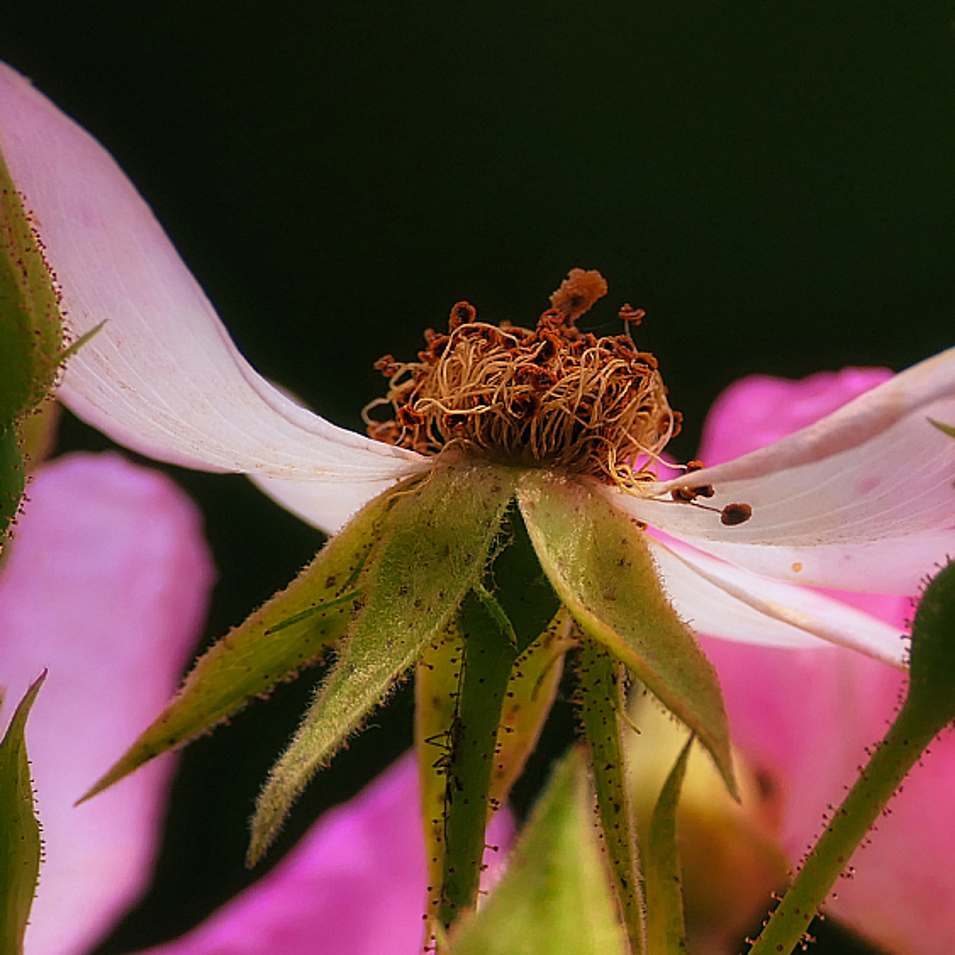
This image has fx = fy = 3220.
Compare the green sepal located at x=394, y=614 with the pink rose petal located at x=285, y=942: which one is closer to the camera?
green sepal
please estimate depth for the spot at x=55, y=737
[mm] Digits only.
136
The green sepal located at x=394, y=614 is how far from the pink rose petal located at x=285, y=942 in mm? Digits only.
27
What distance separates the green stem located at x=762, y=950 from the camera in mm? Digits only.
102
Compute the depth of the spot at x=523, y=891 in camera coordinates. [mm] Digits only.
92
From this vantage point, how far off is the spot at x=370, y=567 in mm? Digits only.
114
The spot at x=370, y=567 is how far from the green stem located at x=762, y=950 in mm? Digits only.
21
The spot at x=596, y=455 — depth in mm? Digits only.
124
